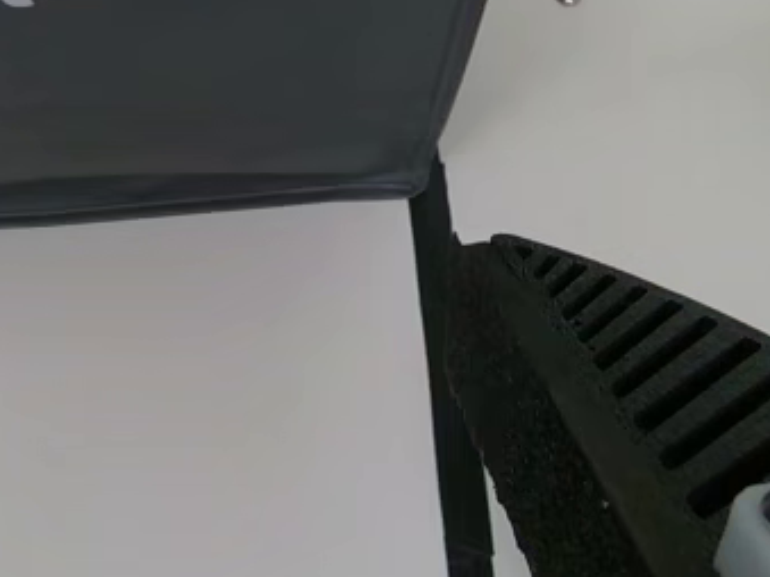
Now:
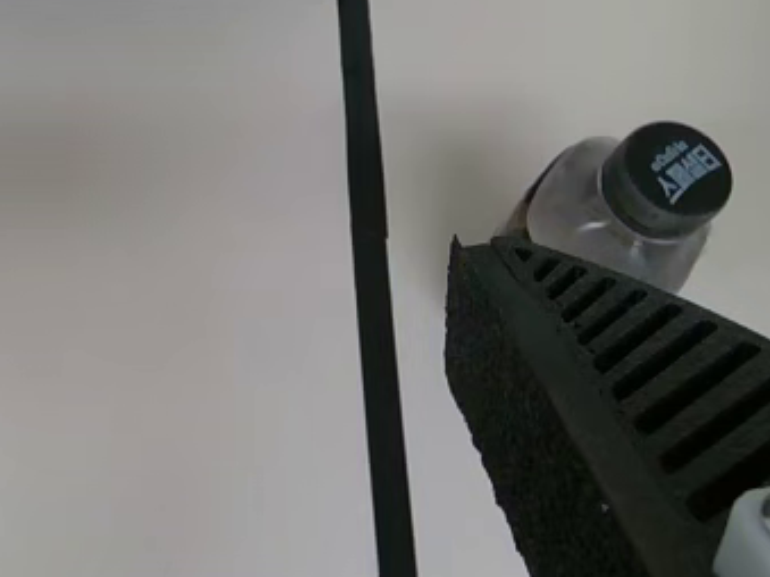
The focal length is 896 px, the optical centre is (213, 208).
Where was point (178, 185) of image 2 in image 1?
[221, 486]
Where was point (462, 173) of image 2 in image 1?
hidden
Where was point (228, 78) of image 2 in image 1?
[277, 328]
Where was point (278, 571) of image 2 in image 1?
out of view
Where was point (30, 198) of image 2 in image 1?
[39, 514]
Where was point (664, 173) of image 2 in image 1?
out of view
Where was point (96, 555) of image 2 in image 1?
out of view
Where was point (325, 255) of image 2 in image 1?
out of view
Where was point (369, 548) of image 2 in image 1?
out of view
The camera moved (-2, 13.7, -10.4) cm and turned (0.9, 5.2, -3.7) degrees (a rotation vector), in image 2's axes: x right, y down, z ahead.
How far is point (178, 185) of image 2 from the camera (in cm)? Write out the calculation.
Match in image 1: (221, 486)
Lens distortion: small
Without the rotation = (221, 486) rotated by (-0.9, -5.2, 3.7) degrees = (121, 500)
Shift in y = 500 - 185 = 315 px
Pixels from centre = 500 - 208 = 292 px
Depth = (focal length * move down - pixels from centre * move ahead) / shift = (896 * 13.7 - 292 * (-10.4)) / 315 = (12275.2 - (-3036.8)) / 315 = 15312 / 315 = 48.6 cm
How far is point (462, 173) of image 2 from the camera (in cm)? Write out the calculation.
Match in image 1: hidden, so can't triangulate
Estimated depth ≈ 49.4 cm
